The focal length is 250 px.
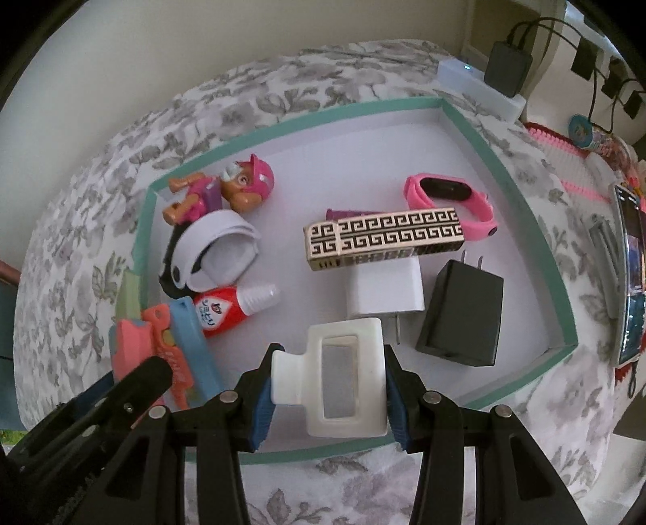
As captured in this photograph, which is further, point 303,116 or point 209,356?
point 303,116

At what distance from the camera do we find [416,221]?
114 mm

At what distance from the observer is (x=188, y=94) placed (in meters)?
0.288

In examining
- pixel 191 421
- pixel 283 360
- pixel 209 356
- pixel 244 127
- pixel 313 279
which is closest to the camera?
pixel 191 421

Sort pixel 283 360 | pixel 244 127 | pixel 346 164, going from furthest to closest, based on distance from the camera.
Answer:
pixel 244 127 > pixel 346 164 > pixel 283 360

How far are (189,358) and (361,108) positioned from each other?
0.738 feet

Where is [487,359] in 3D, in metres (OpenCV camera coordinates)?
(0.082, 0.038, 0.104)

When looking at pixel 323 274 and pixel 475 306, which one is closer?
pixel 475 306

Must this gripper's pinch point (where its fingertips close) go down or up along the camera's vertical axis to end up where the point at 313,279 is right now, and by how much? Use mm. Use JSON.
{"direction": "up", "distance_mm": 40}

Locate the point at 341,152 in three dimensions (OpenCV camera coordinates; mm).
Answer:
(11, -111, 187)

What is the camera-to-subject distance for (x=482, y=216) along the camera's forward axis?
14.5cm

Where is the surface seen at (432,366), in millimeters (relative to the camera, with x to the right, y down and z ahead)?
(63, 50, 135)

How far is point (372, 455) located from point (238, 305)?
4.92 inches

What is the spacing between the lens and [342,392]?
4.83 inches

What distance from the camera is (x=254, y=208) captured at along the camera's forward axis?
0.166 m

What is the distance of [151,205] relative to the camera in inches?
7.17

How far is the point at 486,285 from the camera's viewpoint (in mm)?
117

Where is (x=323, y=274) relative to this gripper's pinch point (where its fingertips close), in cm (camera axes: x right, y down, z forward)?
(-0.4, -4.3, 3.1)

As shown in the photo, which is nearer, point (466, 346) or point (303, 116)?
point (466, 346)

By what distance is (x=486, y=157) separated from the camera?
14.9 centimetres

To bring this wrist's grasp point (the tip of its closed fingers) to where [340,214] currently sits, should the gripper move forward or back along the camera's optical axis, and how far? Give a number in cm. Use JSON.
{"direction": "forward", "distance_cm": 2.8}

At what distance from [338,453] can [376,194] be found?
0.168 metres

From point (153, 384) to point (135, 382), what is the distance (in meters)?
0.012

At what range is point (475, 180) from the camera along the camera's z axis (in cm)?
16.6

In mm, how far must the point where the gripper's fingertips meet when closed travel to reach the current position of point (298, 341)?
28

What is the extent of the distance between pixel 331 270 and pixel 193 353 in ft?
0.325

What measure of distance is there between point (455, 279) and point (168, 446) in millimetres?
145
